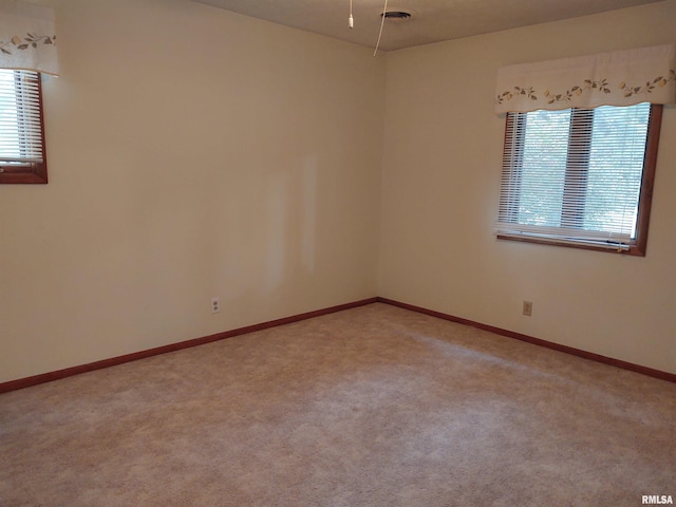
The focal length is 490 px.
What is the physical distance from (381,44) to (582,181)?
2.17 meters

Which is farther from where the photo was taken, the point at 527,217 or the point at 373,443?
the point at 527,217

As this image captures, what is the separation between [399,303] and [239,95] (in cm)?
250

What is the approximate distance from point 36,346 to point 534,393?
3.10 meters

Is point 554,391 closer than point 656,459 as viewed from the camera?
No

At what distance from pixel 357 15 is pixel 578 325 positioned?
2.85m

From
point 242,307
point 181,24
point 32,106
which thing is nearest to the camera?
point 32,106

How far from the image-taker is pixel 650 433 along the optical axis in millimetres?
2650

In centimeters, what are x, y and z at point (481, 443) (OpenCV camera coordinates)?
(73, 97, 253)

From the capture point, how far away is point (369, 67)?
468 cm

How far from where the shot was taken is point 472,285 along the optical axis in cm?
438

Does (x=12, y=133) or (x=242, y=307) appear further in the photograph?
(x=242, y=307)

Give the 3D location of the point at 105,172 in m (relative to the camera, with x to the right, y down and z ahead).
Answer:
(-1.51, -0.52, 3.19)

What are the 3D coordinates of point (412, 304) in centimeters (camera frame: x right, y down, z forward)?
(73, 51, 487)

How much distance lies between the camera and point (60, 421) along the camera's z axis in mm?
2619

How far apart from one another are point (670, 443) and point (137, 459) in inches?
105

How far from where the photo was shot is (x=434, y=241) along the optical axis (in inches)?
182

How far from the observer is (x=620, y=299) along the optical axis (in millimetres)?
3514

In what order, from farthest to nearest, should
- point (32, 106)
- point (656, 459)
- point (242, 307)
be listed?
point (242, 307), point (32, 106), point (656, 459)

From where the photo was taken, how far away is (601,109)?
11.4 feet

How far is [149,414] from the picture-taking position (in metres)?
2.73

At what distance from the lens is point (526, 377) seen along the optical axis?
10.9 feet

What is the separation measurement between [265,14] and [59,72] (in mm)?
1520
